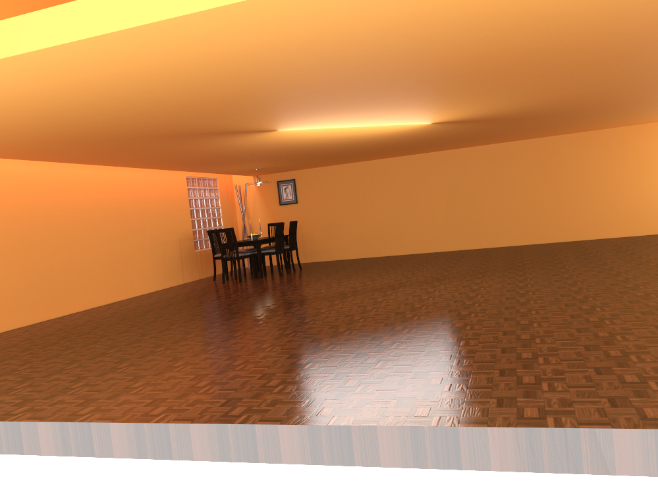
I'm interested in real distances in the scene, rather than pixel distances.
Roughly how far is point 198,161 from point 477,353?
5338 millimetres

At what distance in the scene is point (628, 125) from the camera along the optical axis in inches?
353

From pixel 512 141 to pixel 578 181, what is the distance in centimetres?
122

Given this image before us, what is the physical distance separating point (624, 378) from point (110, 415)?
7.72 feet

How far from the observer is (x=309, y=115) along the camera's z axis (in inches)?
200

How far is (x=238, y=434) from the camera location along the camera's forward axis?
2478mm

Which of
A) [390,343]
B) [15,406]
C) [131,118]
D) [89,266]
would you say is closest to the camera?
[15,406]

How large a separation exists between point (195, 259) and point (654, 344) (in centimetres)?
768

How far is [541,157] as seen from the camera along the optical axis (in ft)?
31.1

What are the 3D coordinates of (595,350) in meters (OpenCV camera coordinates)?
(1.37, 0.53, 3.01)

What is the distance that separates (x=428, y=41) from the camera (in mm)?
3156

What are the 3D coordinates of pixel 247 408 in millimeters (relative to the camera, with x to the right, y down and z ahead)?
(-375, 739, 2678)

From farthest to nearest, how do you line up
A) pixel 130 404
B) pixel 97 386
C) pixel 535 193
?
pixel 535 193, pixel 97 386, pixel 130 404

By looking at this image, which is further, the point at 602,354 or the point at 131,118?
the point at 131,118

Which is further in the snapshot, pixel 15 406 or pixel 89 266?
pixel 89 266

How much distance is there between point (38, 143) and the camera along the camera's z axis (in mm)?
5039

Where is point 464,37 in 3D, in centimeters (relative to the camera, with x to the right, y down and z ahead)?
(73, -113, 317)

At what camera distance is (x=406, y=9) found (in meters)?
2.61

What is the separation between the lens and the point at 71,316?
665 centimetres

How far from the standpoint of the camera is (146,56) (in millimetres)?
2887

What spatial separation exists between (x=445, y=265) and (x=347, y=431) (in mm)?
5691

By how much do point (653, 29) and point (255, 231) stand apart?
844cm

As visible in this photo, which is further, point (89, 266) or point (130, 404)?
point (89, 266)
